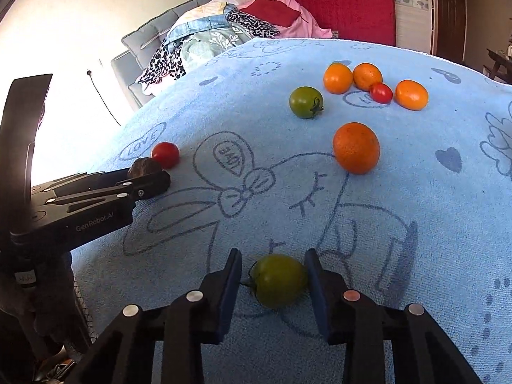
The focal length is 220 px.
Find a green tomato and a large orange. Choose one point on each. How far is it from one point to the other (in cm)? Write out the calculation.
Green tomato: at (279, 280), depth ≈ 10.3 cm
Large orange: at (355, 147), depth ≈ 13.8 cm
Gap across the image ≈ 9.3 cm
Depth gap = 13.8 - 10.3 = 3.5 cm
Distance = √(gap across the image² + depth gap²) = √(9.3² + 3.5²) = 9.9 cm
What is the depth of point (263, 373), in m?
0.092
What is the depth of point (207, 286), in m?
0.085
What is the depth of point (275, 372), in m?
0.091
